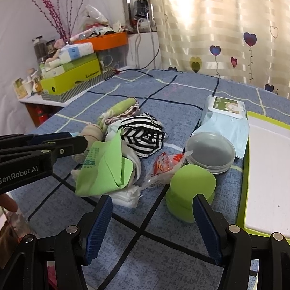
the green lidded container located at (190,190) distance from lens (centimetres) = 15.6
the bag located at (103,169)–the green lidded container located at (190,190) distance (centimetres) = 10.3
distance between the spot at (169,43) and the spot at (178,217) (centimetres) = 68.9
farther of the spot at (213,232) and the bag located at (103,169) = bag located at (103,169)
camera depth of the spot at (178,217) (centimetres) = 17.5
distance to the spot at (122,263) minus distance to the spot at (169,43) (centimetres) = -44.8
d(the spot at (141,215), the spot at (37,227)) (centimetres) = 16.8
